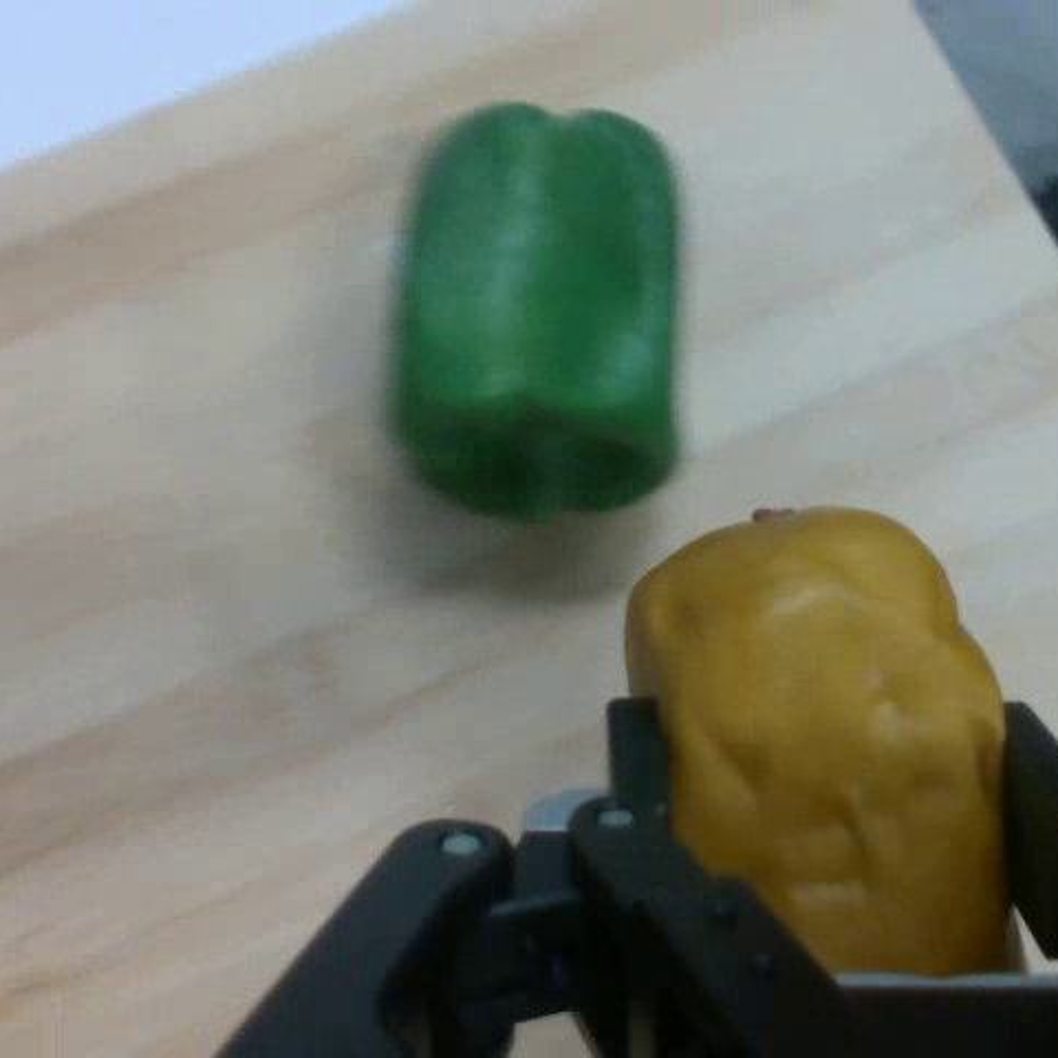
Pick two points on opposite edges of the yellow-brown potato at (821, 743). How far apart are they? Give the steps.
Physical size ≈ 4.1 cm
Edge pixels: (670, 748), (1003, 739)
Size in the image = √((1003 − 670)² + (748 − 739)²) = 333 px
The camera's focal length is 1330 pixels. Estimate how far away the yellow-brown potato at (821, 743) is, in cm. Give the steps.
Depth = focal length × physical size / size in the image = 1330 × 4.1 / 333 = 16.4 cm
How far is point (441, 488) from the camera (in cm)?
30.2
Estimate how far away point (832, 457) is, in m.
0.335
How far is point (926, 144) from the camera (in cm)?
35.4
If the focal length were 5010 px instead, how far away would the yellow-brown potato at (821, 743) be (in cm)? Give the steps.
Depth = focal length × physical size / size in the image = 5010 × 4.1 / 333 = 61.7 cm
